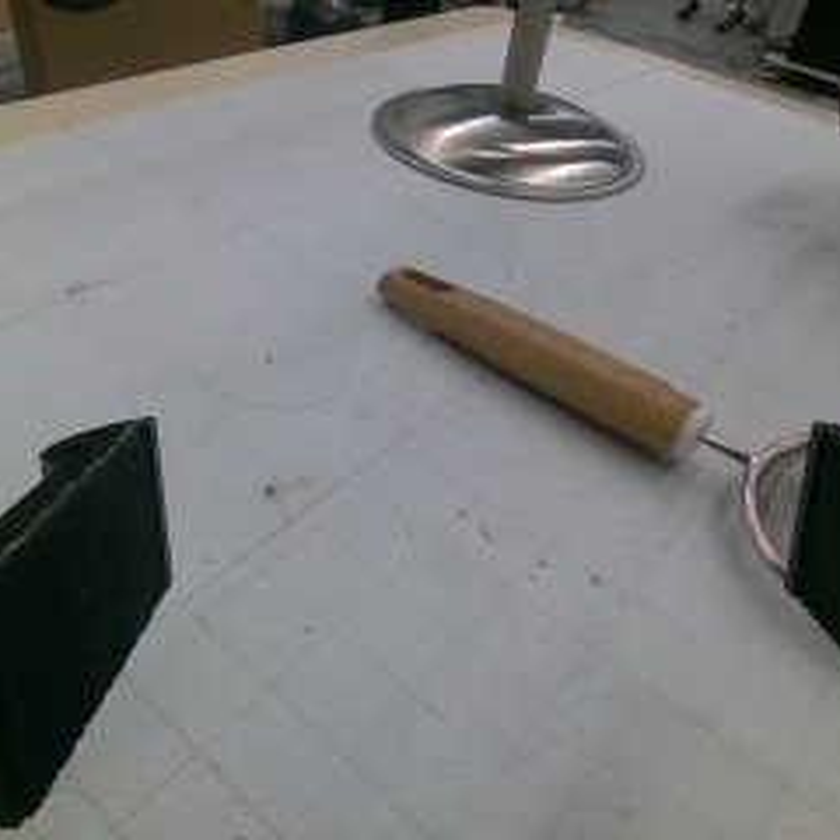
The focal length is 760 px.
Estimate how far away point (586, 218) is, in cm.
35.7
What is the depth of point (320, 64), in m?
0.53
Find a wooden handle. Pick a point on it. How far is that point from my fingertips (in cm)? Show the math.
Where the fingertips would meet: at (467, 470), depth ≈ 11.4 cm
Wooden handle: at (544, 362), depth ≈ 24.3 cm
Forward = object depth - fingertip depth = 24.3 - 11.4 = 12.9 cm
Right of the fingertips ≈ 3.5 cm
Down from the fingertips ≈ -2.6 cm
Total distance = sqrt(forward^2 + right^2 + down^2) = sqrt(12.9^2 + 3.5^2 + (-2.6)^2) = 13.6 cm
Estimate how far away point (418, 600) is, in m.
0.18
